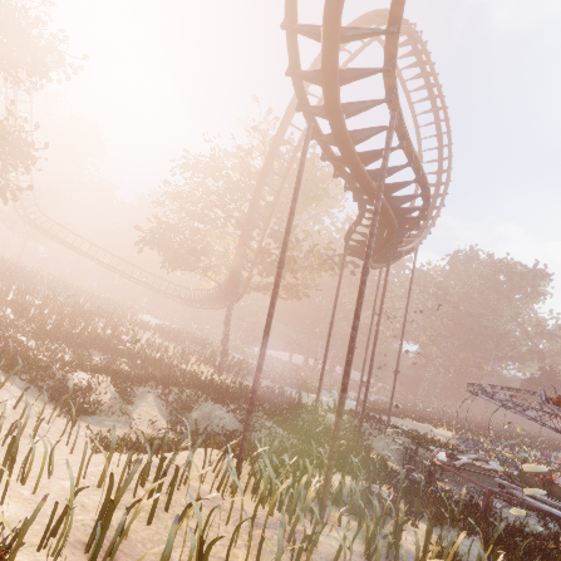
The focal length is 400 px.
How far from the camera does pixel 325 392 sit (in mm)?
49527

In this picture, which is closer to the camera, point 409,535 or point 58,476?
point 58,476

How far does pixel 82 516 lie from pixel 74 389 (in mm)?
8692

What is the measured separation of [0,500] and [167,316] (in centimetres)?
5561

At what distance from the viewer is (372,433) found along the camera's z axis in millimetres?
22980

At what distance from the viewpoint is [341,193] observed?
8178 cm

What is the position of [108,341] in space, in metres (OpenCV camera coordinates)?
(-10.30, 3.71, 22.90)

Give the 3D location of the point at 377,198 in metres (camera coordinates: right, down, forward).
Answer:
(2.14, -1.82, 9.49)

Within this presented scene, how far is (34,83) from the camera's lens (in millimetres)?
22529

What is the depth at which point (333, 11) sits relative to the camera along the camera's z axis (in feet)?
24.7

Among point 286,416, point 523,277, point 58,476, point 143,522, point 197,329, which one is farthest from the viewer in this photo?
point 523,277

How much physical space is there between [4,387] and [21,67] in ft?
57.7

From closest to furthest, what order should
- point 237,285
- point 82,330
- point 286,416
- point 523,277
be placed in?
point 286,416
point 82,330
point 237,285
point 523,277

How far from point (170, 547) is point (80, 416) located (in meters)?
9.89

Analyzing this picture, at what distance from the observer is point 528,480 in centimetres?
1510

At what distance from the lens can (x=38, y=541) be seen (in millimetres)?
4426

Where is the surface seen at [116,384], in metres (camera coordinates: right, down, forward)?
(-6.19, 3.94, 14.35)

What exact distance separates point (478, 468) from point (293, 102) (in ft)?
69.6

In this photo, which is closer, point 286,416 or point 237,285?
point 286,416

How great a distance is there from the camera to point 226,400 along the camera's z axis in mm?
17467

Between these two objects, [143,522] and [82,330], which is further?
[82,330]

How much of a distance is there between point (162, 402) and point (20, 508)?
1108 cm

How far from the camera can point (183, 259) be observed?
99.4 ft
